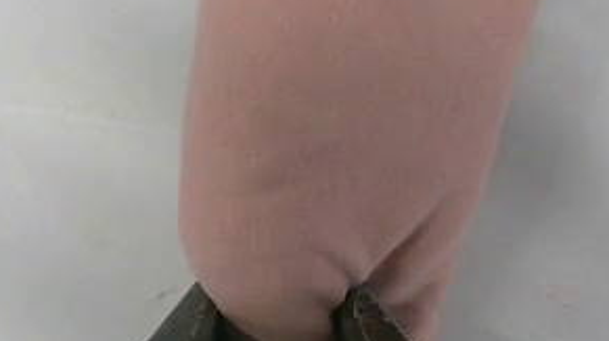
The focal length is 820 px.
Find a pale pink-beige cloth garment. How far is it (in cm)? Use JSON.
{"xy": [358, 44], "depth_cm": 11.7}
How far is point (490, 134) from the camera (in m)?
0.129
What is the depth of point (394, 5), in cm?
11.7
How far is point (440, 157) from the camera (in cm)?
12.6
